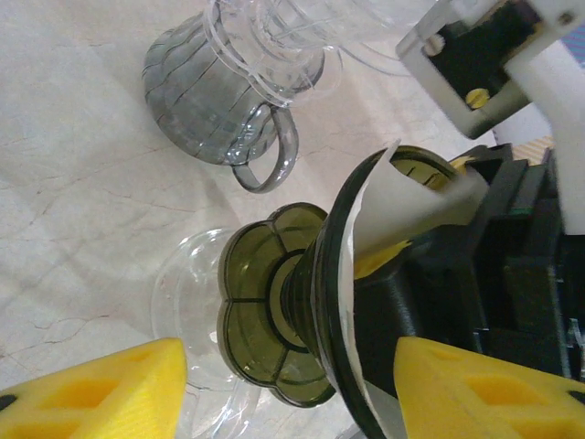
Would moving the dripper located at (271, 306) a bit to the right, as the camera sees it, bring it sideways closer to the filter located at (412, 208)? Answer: yes
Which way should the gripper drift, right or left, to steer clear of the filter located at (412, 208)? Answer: left
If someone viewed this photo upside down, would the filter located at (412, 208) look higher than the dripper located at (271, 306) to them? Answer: no
